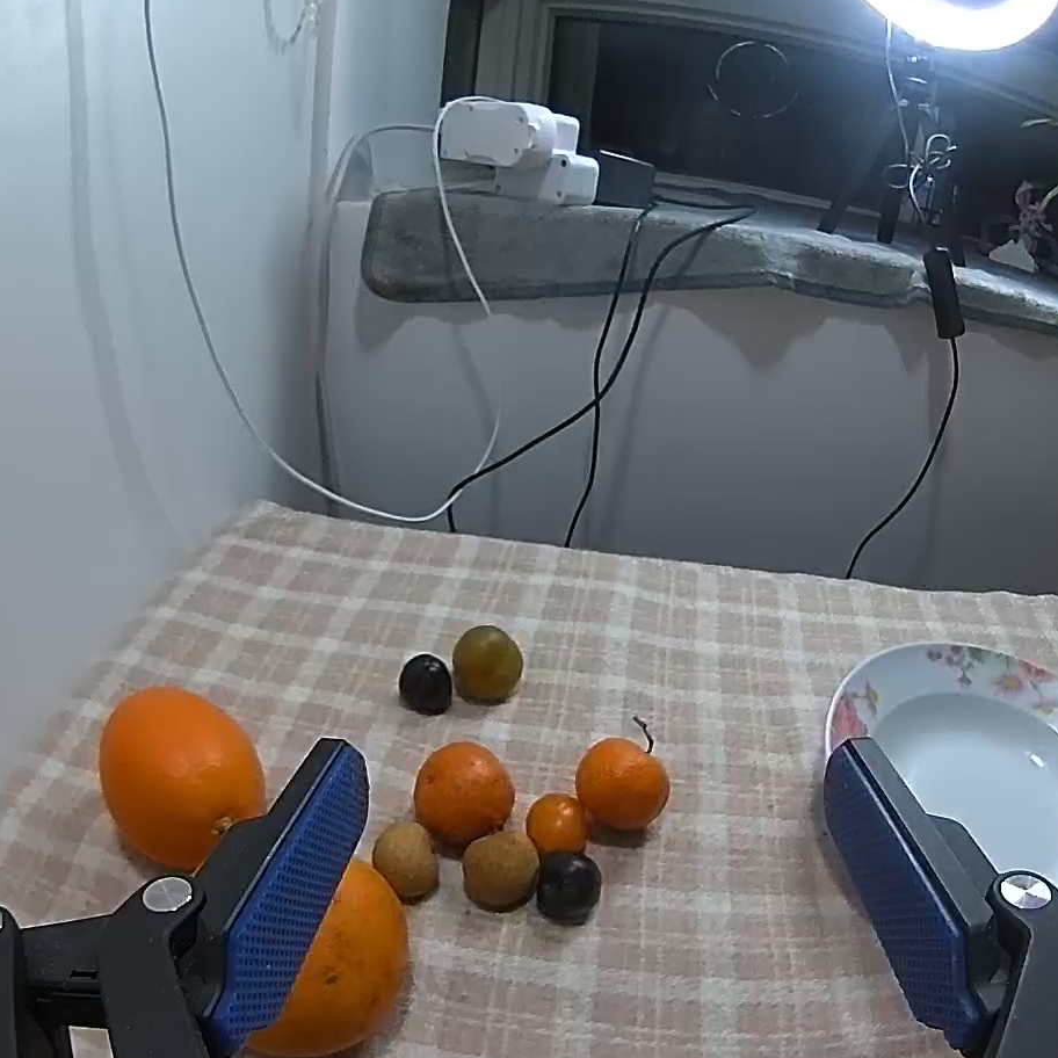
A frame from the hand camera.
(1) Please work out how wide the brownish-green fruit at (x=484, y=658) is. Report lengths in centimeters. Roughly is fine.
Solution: around 3cm
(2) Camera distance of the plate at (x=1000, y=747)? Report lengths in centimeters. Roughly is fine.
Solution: around 32cm
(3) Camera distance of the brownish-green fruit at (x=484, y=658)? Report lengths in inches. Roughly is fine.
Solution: around 13in
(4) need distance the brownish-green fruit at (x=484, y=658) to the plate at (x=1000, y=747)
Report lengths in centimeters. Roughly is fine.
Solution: around 26cm
